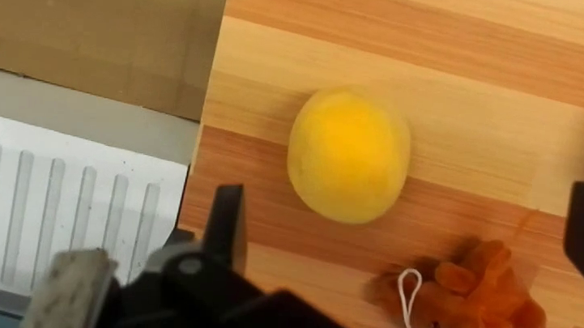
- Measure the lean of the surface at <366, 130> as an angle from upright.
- 70 degrees
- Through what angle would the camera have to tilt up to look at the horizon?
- 74 degrees
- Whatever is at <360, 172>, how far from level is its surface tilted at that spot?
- 5 degrees
